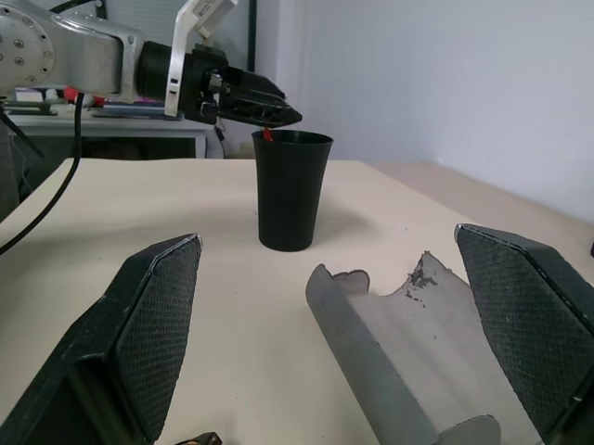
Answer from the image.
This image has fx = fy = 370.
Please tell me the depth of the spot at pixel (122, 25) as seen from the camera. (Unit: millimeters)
290 millimeters
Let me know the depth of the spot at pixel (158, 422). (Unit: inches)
2.7 inches
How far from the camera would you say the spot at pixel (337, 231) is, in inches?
17.6 inches
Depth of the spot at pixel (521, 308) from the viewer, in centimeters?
7.3 centimeters
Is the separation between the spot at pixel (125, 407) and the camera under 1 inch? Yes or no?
no
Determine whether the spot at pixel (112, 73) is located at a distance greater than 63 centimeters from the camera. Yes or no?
no
